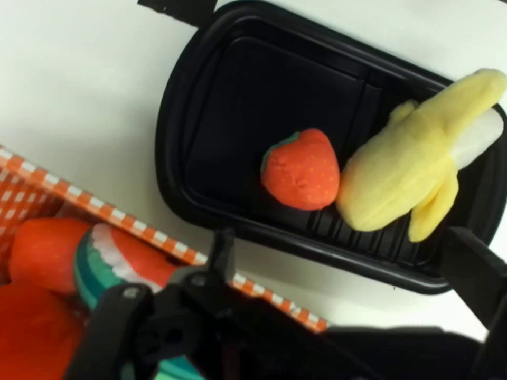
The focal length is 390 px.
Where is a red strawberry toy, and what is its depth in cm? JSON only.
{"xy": [302, 171], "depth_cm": 23.9}
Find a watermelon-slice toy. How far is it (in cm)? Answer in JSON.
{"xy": [125, 253], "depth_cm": 18.8}
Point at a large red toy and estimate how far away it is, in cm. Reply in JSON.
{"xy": [10, 335], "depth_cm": 15.9}
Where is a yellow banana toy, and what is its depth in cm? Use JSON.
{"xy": [397, 163], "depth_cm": 23.9}
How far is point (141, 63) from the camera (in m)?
0.268
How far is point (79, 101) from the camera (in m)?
0.262
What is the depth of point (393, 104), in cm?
29.6
